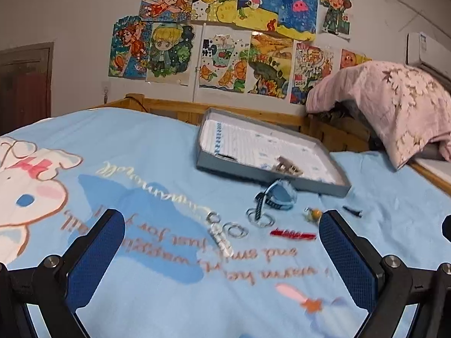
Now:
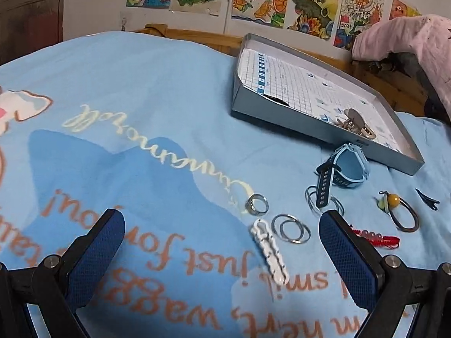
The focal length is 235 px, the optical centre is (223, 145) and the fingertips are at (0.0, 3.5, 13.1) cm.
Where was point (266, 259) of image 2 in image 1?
[218, 243]
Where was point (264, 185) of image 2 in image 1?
[218, 208]
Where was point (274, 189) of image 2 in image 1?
[224, 210]
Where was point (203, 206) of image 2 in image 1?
[180, 218]
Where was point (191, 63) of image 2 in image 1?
[167, 134]
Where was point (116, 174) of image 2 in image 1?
[132, 200]
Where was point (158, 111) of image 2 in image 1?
[148, 166]
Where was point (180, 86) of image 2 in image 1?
[162, 151]
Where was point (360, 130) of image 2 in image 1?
[288, 170]
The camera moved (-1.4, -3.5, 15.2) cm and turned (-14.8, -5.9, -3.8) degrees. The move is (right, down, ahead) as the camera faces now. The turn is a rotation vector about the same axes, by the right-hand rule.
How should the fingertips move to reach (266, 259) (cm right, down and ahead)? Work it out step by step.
Same point in image 1: (218, 243)
Lens distortion: large, but it has little effect on this depth
With the camera's turn undone = (218, 243) rotated by (14.8, 5.9, 3.8) degrees = (238, 178)
Disparity in y = 178 - 259 = -81 px
Pixels from centre = 178 - 145 = 33 px
Depth = (focal length × move down - pixels from centre × move ahead) / disparity = (235 × (-3.5) - 33 × 15.2) / (-81) = (-822.5 - 501.6) / (-81) = -1324.1 / (-81) = 16.3 cm
Right of the camera ≈ 3.3 cm
Down from the camera ≈ 8.7 cm
Offset = (right, down, depth) - fingertips = (3.3, 8.7, 16.3) - (0.0, 3.5, 13.1) = (3.3, 5.2, 3.2) cm
If I closed now, would that point be between the fingertips? no
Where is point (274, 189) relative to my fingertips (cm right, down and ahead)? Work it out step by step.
Same point in image 1: (224, 210)
Lens distortion: small
With the camera's turn undone = (224, 210) rotated by (14.8, 5.9, 3.8) degrees = (246, 149)
Disparity in y = 149 - 189 = -40 px
Pixels from centre = 149 - 145 = 4 px
Depth = (focal length × move down - pixels from centre × move ahead) / disparity = (235 × (-3.5) - 4 × 15.2) / (-40) = (-822.5 - 60.8) / (-40) = -883.3 / (-40) = 22.1 cm
Right of the camera ≈ 5.0 cm
Down from the camera ≈ 4.3 cm
Offset = (right, down, depth) - fingertips = (5.0, 4.3, 22.1) - (0.0, 3.5, 13.1) = (5.0, 0.8, 9.0) cm
If I closed now, would that point be between the fingertips? no
